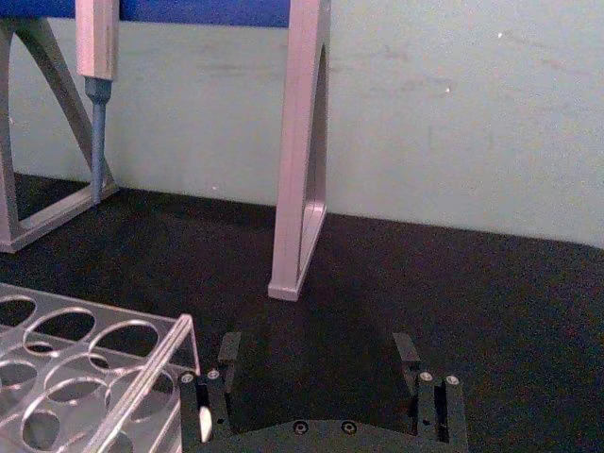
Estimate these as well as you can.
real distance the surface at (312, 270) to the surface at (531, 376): 0.188 m
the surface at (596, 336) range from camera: 0.289 m
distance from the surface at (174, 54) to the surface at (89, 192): 0.197 m
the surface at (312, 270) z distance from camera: 0.353 m
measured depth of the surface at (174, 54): 0.418 m
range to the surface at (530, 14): 0.333 m
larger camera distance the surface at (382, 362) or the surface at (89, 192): The surface at (89, 192)
